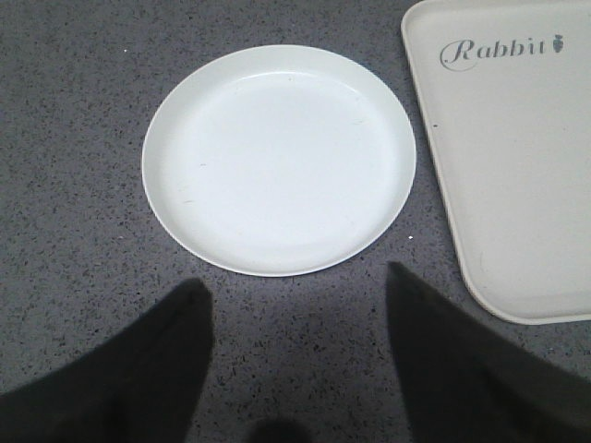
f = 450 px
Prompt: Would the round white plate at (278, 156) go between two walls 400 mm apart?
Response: Yes

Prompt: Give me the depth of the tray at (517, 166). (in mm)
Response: 315 mm, roughly.

